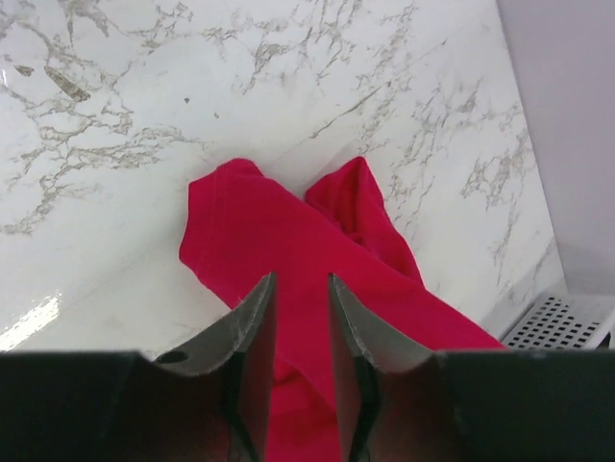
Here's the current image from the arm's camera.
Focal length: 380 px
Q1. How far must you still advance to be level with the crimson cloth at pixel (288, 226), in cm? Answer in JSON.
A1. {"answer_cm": 9.5}

